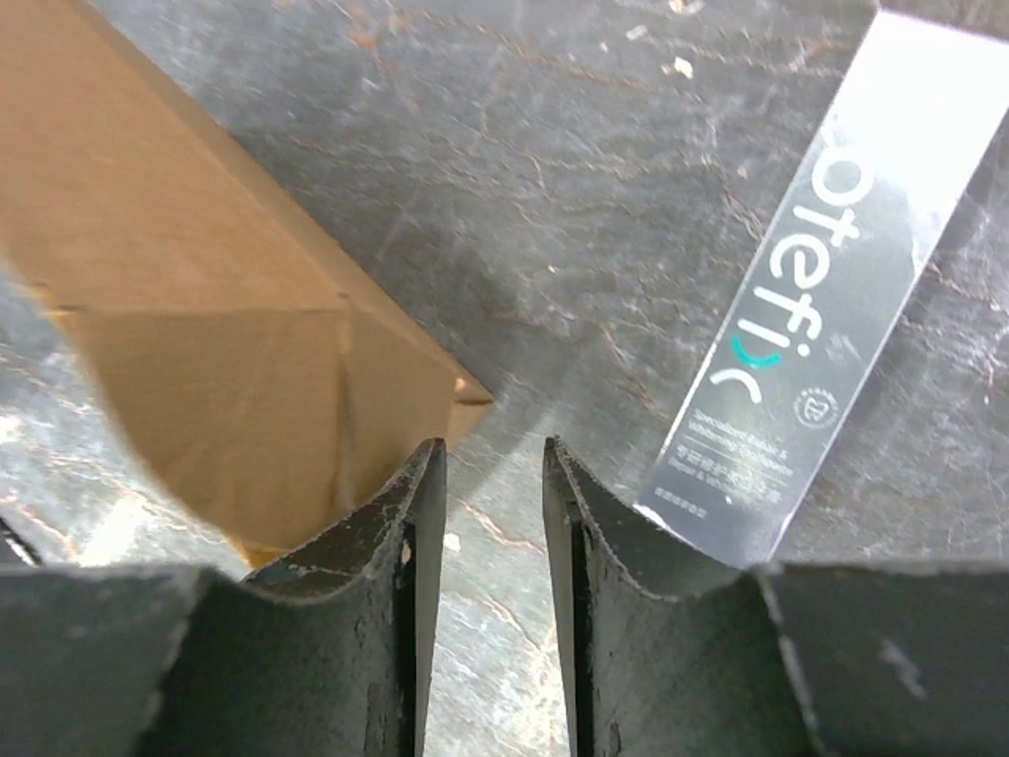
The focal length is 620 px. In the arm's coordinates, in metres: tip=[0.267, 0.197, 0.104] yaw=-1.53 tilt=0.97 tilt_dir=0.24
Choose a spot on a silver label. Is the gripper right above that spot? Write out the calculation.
Silver label: pixel (916, 114)
Going straight down, the gripper lands at: (558, 440)
Gap right in the image: about 0.113 m
Gap up in the image: about 0.094 m
Image right, in the arm's axes = (cos(yaw), sin(yaw)) = (cos(-1.53), sin(-1.53)) = (0.041, -0.999)
Image up, in the arm's axes = (-sin(yaw), cos(yaw)) = (0.999, 0.041)
Move = gap right * image right + gap up * image up = 0.113 * (0.041, -0.999) + 0.094 * (0.999, 0.041) = (0.099, -0.109) m
Goal = tip + move = (0.267, 0.197) + (0.099, -0.109) = (0.366, 0.088) m
Length of the move = sqrt(0.099^2 + (-0.109)^2) = 0.147 m
Lined up (within 0.02 m)? 0.147 >= 0.02, so no
